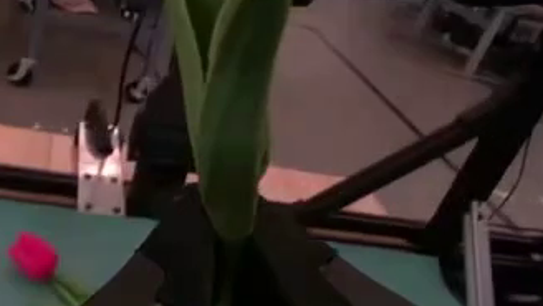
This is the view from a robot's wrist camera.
Tell me the distance from the camera to the spot at pixel column 58, row 295. Report lengths in m. Tell me briefly. Approximately 0.46 meters.
What's the distance to the spot at pixel column 146, row 270 from the camera position (m)? Tell me briefly. It's about 0.07 meters away.
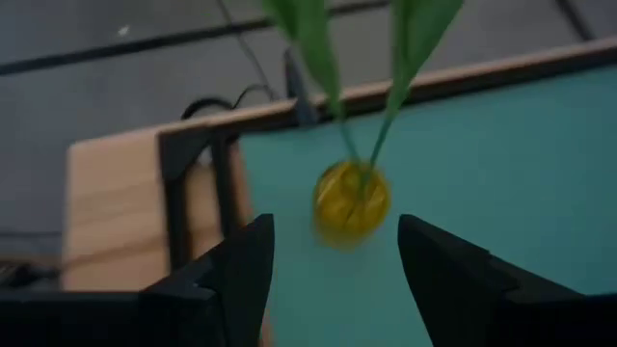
Tell me the distance from the camera to the spot at pixel column 147, row 59. Report lengths in m. Tell me briefly. Approximately 1.49 meters.
What's the distance to the spot at pixel column 599, row 201 from the camera position (m)? Tell me briefly. It's about 0.35 meters away.
